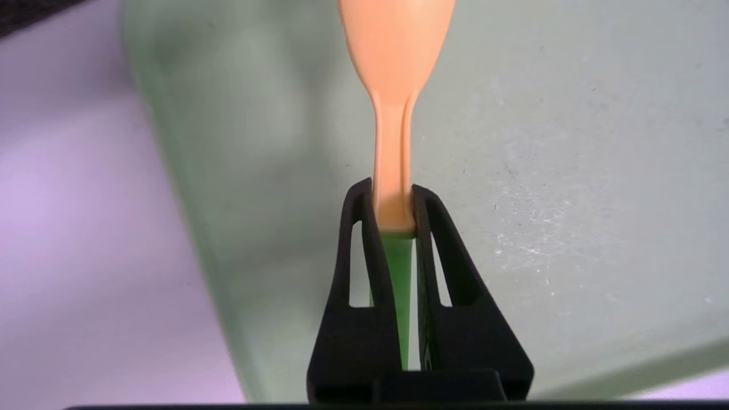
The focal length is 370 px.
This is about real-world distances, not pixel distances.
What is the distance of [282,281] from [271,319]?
20 mm

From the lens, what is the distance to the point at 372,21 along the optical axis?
5.06 inches

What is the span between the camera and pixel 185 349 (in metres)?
0.187

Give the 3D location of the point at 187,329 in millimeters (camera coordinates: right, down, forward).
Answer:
(-90, 62, 186)

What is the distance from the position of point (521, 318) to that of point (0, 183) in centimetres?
26.9

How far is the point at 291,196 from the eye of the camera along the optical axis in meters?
0.179

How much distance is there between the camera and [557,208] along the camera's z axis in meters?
0.180

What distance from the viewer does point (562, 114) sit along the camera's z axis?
17.7 cm

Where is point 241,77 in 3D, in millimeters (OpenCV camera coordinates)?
(-59, -62, 175)

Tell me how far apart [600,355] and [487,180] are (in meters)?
0.107

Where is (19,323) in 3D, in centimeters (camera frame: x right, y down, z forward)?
(-17.6, 5.9, 18.6)

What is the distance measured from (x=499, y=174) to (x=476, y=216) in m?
0.023

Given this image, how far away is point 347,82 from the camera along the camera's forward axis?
0.576ft

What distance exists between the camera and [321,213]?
18.0cm

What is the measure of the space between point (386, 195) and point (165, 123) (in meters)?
0.118

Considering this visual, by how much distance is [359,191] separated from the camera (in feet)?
0.455

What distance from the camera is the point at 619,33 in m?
0.174

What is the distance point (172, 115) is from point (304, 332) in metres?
0.125
